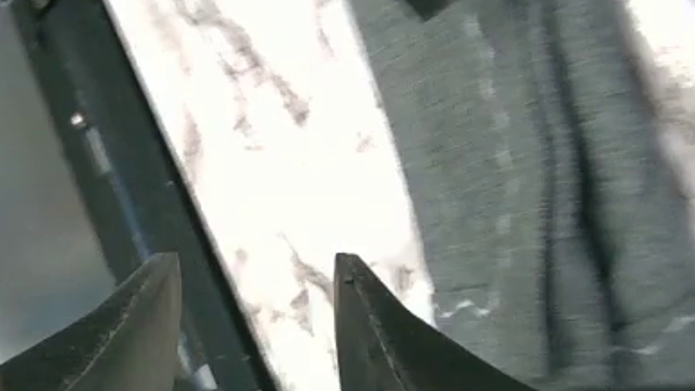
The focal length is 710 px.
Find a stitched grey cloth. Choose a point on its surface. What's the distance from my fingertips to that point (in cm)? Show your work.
Where the fingertips would meet: at (256, 270), depth: about 14.9 cm
Stitched grey cloth: at (570, 277), depth: about 21.3 cm
Forward = object depth - fingertip depth = 21.3 - 14.9 = 6.4 cm
Right of the fingertips: about 9.3 cm
Down from the fingertips: about 1.1 cm
Distance = sqrt(forward^2 + right^2 + down^2) = sqrt(6.4^2 + 9.3^2 + 1.1^2) = 11.3 cm
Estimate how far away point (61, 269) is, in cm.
60.2
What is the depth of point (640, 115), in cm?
21.1
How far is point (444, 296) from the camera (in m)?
0.250
